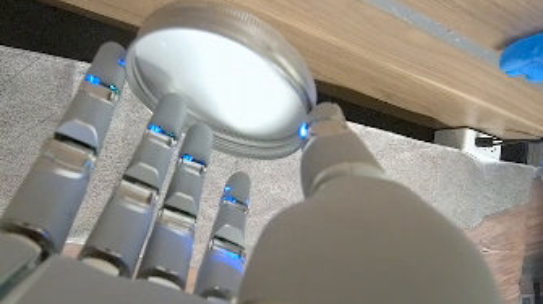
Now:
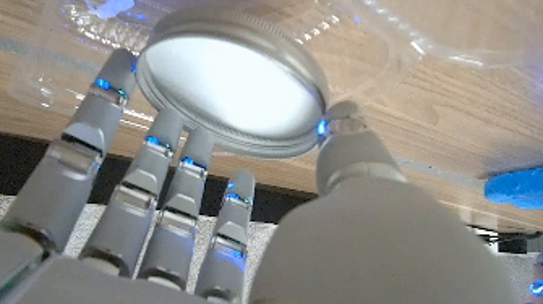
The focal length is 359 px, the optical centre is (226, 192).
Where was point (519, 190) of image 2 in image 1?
[536, 52]
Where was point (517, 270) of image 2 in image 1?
[518, 180]
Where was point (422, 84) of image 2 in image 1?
out of view
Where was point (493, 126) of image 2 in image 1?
out of view
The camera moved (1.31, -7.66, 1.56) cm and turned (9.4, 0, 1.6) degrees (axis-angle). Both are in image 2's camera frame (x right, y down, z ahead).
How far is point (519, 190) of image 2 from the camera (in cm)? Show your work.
In image 1: (536, 52)
Lens distortion: small, but non-square pixels can throw off triangulation
Estimated depth ≈ 36.6 cm
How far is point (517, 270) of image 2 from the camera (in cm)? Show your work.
In image 1: (518, 180)
Lens distortion: small, but non-square pixels can throw off triangulation
Estimated depth ≈ 85.1 cm
